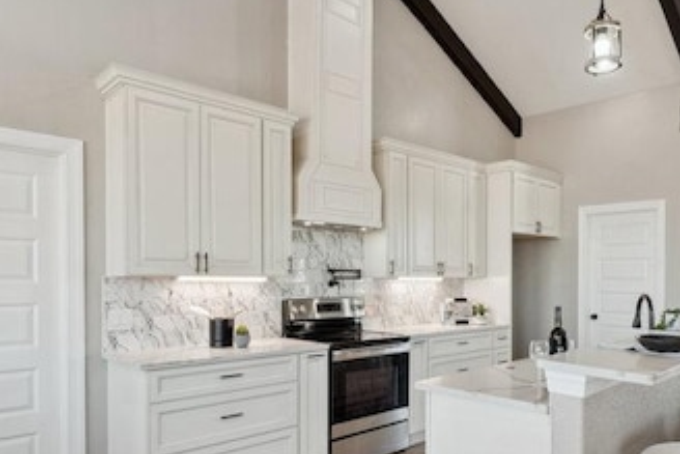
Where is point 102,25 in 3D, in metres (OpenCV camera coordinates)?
(-1.38, -1.19, 3.97)

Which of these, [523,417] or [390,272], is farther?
[390,272]

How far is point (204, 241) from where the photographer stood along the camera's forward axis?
3.84 m

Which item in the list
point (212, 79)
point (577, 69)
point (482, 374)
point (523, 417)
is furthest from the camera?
point (577, 69)

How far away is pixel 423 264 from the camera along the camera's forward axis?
200 inches

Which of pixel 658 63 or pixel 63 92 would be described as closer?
pixel 63 92

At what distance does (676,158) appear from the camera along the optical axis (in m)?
5.02

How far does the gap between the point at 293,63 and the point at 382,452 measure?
9.99ft

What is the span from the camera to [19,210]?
144 inches

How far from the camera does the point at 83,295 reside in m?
3.74

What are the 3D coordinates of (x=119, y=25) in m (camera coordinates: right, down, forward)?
(-1.31, -1.22, 4.03)

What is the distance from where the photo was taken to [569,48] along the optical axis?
5377 mm

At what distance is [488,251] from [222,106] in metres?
2.95

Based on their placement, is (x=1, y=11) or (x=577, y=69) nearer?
(x=1, y=11)

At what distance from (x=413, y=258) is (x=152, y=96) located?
2387mm

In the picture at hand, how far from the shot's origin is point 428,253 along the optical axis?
512 centimetres

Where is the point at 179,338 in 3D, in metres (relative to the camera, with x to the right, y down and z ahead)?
(-1.03, 0.77, 4.05)

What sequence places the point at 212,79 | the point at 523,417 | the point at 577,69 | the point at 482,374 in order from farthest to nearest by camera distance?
the point at 577,69 → the point at 212,79 → the point at 482,374 → the point at 523,417

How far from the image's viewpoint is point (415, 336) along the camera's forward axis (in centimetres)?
448

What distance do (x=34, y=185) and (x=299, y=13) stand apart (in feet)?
7.29

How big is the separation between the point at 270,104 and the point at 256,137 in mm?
542

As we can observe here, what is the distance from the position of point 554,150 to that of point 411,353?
10.2 feet

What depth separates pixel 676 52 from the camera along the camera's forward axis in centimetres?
484
